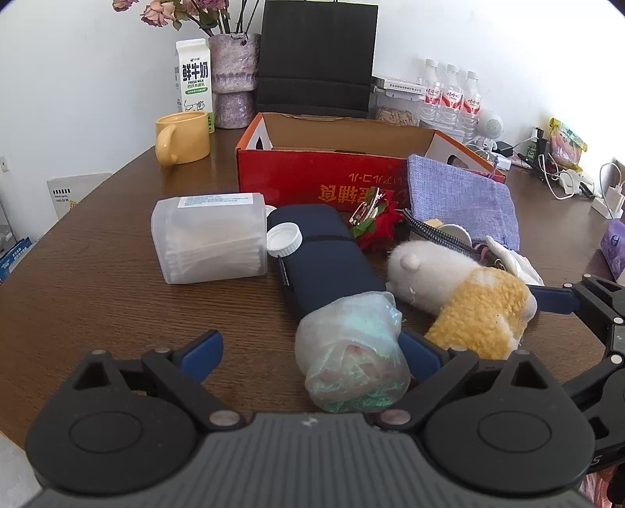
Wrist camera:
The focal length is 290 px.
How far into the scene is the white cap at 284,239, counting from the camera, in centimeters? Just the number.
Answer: 22.1
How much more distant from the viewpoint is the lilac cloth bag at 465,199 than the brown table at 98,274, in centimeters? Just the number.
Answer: 7.0
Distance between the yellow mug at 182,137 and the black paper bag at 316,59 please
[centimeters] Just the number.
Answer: 35.2
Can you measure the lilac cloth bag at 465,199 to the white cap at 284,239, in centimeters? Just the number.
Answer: 21.6
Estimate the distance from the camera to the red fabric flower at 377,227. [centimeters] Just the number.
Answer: 25.0
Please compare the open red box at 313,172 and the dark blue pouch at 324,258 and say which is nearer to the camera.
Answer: dark blue pouch
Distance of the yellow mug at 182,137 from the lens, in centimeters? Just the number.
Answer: 41.3
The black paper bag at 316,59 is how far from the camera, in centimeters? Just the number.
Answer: 53.3
